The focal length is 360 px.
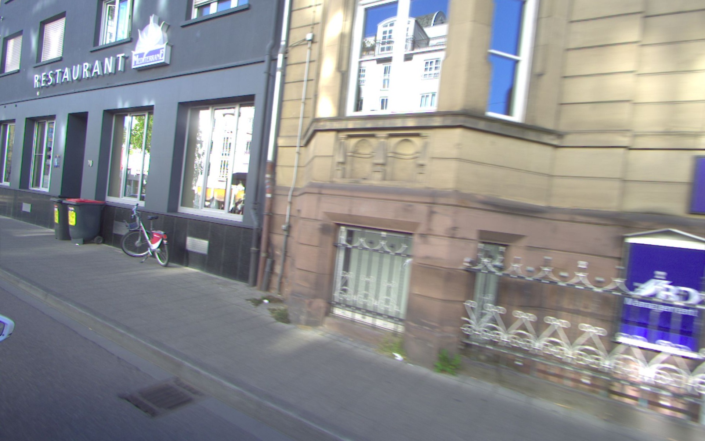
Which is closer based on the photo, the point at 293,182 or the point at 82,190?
the point at 293,182

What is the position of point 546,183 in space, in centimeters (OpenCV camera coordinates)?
(219, -51, 412)

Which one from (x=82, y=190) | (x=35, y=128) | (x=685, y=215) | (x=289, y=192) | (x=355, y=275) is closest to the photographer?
(x=685, y=215)

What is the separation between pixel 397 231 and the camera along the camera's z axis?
418 centimetres

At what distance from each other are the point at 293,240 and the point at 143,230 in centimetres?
393

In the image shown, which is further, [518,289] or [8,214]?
[8,214]

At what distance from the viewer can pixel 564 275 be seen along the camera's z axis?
3.35 meters

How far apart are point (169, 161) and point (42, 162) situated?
769 centimetres

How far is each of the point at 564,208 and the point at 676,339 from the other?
5.06 feet

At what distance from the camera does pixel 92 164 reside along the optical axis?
974 centimetres

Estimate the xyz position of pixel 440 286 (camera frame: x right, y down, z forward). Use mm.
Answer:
(898, 566, 3784)

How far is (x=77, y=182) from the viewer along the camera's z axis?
11.1 meters

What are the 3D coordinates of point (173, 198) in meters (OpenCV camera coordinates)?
(-4.01, -0.68, 8.06)

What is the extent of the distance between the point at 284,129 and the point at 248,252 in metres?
2.21

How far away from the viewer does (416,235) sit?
13.3 ft

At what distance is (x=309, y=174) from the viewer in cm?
522

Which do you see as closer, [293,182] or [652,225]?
[652,225]

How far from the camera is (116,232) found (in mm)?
9029

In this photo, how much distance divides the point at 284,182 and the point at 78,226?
601 centimetres

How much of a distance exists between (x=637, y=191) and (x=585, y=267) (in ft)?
4.27

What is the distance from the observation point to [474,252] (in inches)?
152

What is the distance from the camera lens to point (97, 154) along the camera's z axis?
9.71m

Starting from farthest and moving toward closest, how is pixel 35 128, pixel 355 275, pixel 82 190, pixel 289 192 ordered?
pixel 35 128, pixel 82 190, pixel 289 192, pixel 355 275
